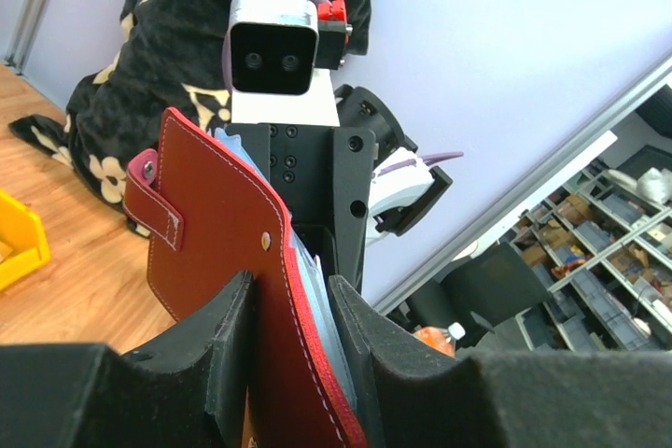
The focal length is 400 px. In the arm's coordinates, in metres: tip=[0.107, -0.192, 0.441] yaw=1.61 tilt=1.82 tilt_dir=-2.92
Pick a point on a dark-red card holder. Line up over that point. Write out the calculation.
Dark-red card holder: pixel (219, 224)
Going straight down, the gripper lands: below the image
Offset right in the image ≈ -0.031 m
Offset up in the image ≈ 0.014 m
Image right, in the arm's axes = (cos(yaw), sin(yaw)) = (cos(1.61), sin(1.61)) = (-0.039, 0.999)
Image up, in the arm's axes = (-sin(yaw), cos(yaw)) = (-0.999, -0.039)
Move = offset right × image right + offset up × image up = -0.031 × (-0.039, 0.999) + 0.014 × (-0.999, -0.039) = (-0.013, -0.032) m
Target = tip + move = (0.107, -0.192) + (-0.013, -0.032) = (0.094, -0.224) m
Length of the move = √((-0.013)² + (-0.032)²) = 0.035 m
Lined up already (within 0.02 m)? 0.035 ≥ 0.02, so no
